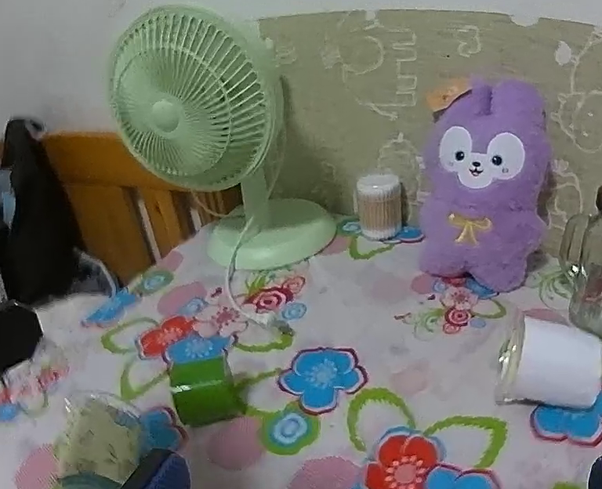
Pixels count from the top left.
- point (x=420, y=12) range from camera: 50.2 cm.
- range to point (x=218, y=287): 57.4 cm.
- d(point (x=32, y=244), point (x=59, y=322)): 29.2 cm.
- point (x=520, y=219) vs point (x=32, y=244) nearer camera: Point (x=520, y=219).
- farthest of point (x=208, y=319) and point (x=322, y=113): Point (x=322, y=113).
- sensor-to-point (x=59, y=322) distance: 77.3 cm.
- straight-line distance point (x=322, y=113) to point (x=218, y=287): 26.7 cm.
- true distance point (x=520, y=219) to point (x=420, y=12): 26.4 cm.
